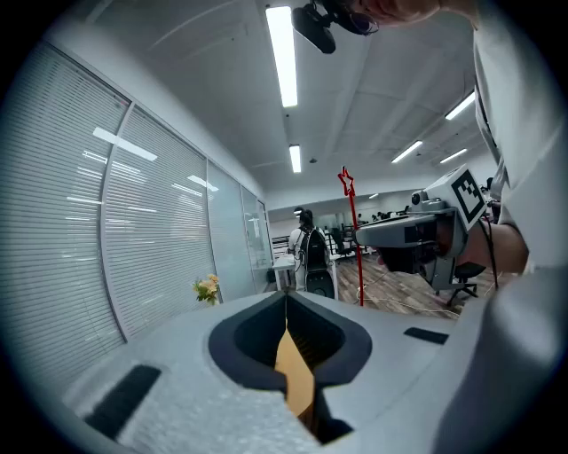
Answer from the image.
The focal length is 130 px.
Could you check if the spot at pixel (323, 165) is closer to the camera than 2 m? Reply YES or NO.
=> NO
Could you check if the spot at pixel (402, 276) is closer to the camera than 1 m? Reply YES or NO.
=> NO
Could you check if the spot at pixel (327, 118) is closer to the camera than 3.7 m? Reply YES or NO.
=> YES
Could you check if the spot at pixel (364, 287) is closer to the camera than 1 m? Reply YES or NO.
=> NO
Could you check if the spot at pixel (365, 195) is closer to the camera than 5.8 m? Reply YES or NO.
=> YES
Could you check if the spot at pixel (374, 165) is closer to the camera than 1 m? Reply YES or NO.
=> NO
